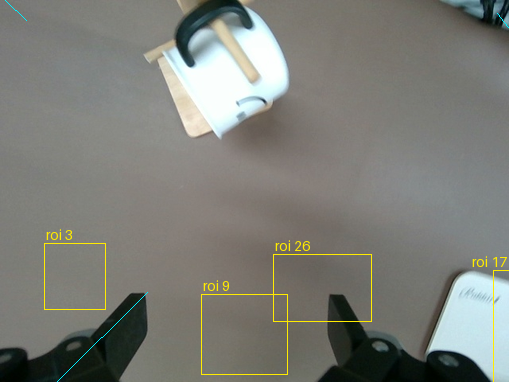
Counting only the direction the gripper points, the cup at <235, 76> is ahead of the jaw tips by 110 mm.
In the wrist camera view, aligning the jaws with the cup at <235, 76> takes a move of 8 mm to the left and 153 mm up.
